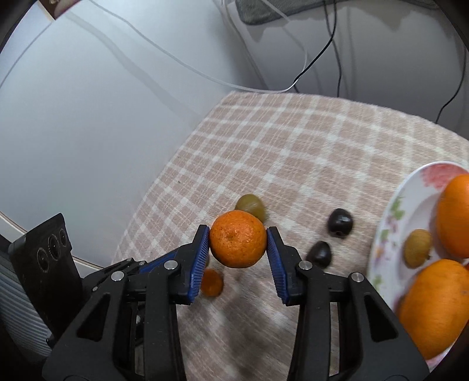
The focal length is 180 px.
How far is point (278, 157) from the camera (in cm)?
21.4
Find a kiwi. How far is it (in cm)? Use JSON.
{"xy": [251, 204], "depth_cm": 16.9}
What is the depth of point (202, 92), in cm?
34.4
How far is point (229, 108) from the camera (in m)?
0.329
